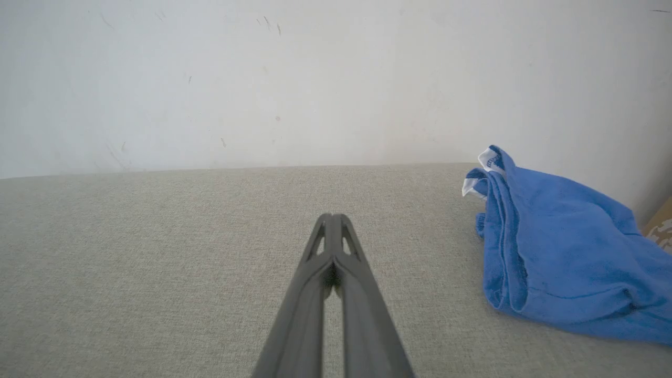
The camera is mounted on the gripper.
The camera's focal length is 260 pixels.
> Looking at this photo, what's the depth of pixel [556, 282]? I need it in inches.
7.5 inches.
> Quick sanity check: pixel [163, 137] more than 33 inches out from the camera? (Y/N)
N.
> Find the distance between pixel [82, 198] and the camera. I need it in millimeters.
353 millimeters.
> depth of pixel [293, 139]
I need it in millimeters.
542 millimeters.
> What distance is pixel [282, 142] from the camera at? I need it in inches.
21.5 inches.
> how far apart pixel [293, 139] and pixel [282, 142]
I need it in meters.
0.026 meters.
